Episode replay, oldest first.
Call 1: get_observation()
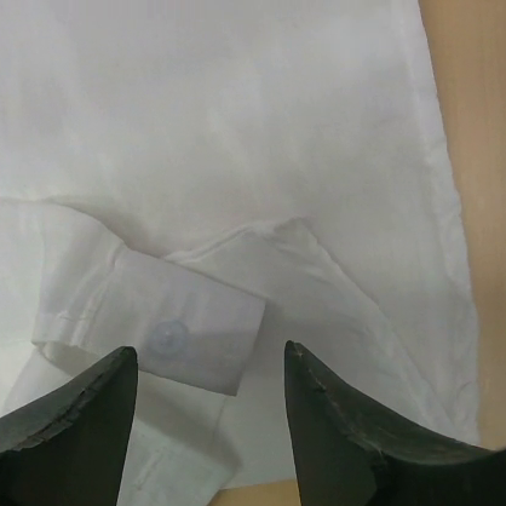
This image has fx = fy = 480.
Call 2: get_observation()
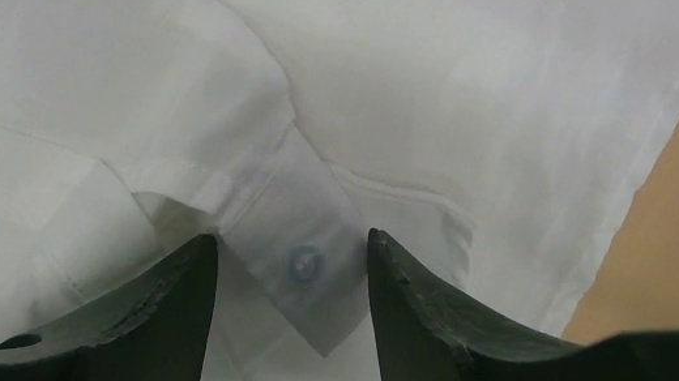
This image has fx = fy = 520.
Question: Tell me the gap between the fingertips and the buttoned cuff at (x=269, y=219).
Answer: 1.0 centimetres

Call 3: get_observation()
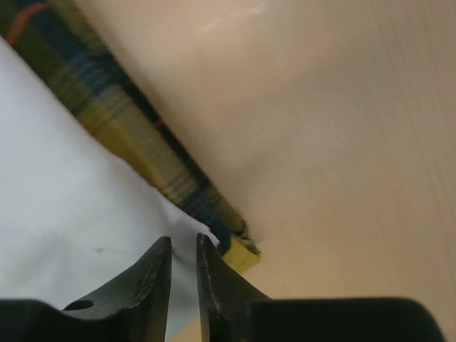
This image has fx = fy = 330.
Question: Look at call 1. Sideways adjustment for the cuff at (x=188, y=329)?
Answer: left by 0.8 centimetres

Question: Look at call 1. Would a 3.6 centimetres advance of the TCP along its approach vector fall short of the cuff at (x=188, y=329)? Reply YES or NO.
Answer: NO

